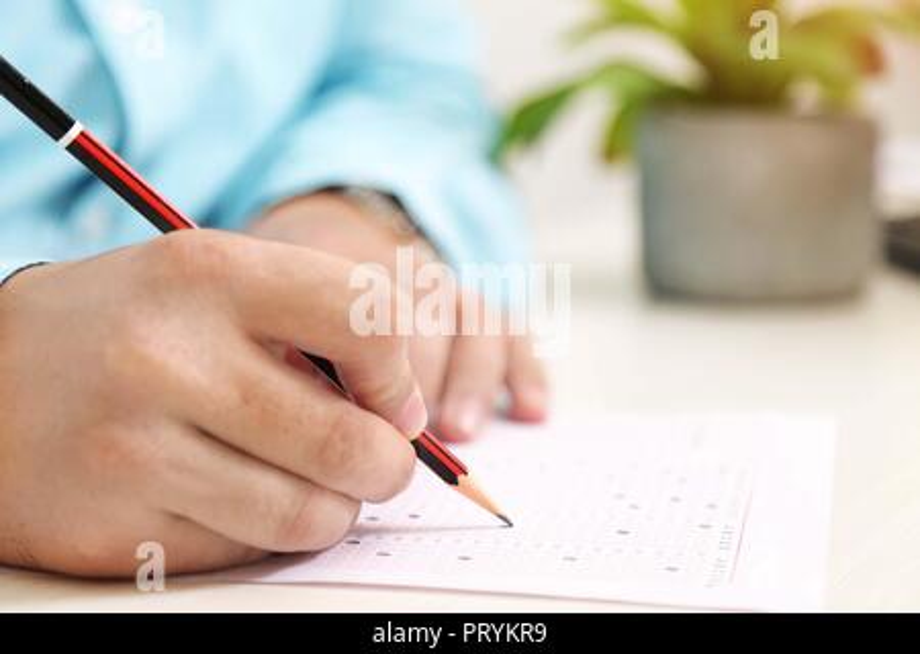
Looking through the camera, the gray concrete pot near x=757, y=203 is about 101.1cm away.
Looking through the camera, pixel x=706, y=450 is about 74.8cm away.
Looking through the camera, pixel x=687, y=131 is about 102.1cm away.
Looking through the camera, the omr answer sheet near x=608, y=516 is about 67.5cm away.
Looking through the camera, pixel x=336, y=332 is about 60.9cm away.
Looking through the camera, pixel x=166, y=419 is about 61.5cm away.
